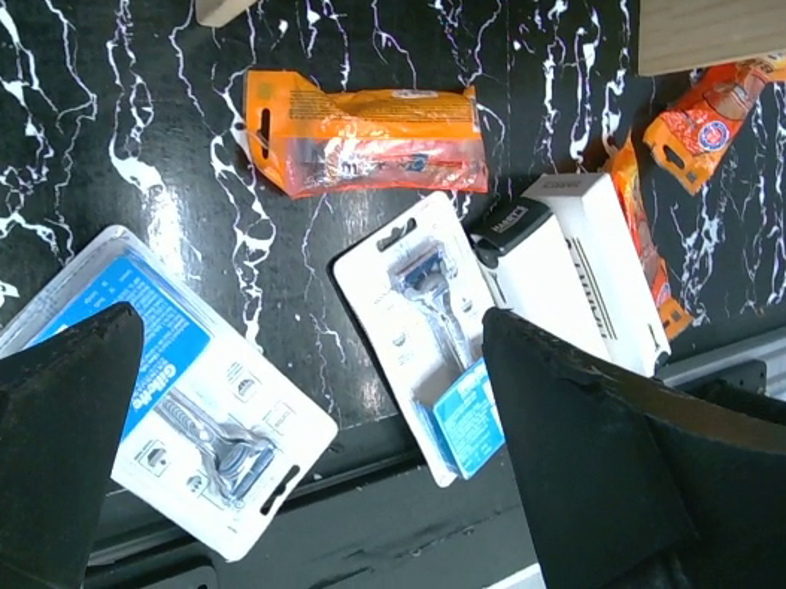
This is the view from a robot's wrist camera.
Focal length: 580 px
How far forward of the tool tip is the white box seen at <583, 202>, along the tool axis? A rough figure will do. Reply in plain English.
0.19m forward.
Depth of the orange pouch seen at <315, 142> from the viewer? A rough figure will do. Reply in plain English.
About 0.34m from the camera.
left/right distance from the fingertips to the white box seen at <583, 202>
A rough figure will do. Reply in plain English.
It's 0.18m right.
